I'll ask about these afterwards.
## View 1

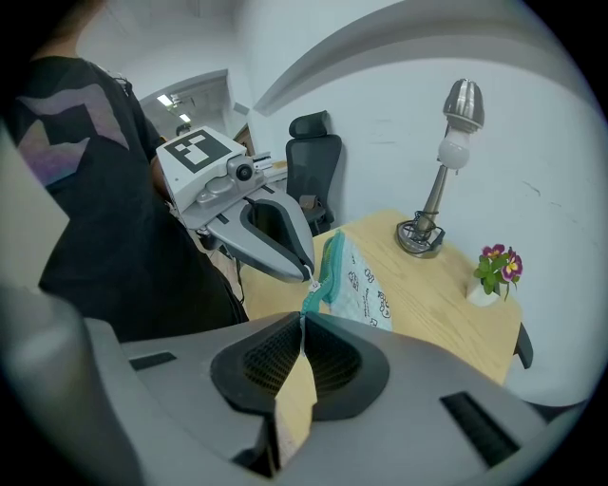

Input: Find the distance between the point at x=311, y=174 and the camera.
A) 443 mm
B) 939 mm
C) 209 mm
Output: B
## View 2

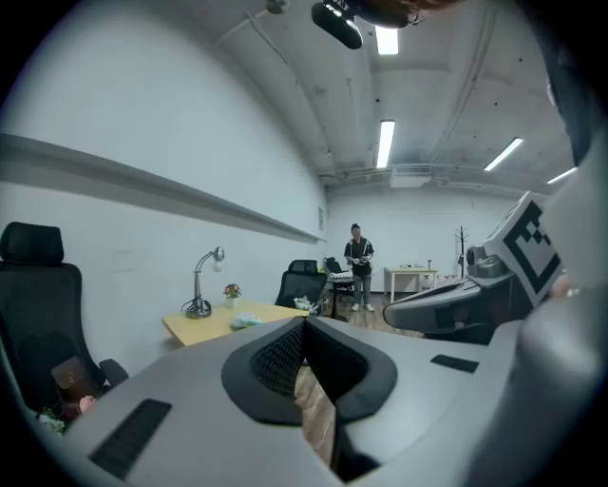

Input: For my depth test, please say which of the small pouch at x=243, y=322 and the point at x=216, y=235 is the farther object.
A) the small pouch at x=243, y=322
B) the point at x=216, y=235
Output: B
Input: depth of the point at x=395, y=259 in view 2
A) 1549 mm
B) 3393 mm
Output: B
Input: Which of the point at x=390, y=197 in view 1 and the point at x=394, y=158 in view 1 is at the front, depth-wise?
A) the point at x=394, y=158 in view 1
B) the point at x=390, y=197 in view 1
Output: A
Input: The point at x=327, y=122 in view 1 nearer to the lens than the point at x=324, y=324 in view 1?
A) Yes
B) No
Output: B
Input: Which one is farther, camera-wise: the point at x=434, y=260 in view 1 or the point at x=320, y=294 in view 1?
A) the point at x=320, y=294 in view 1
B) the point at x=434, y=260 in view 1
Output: B
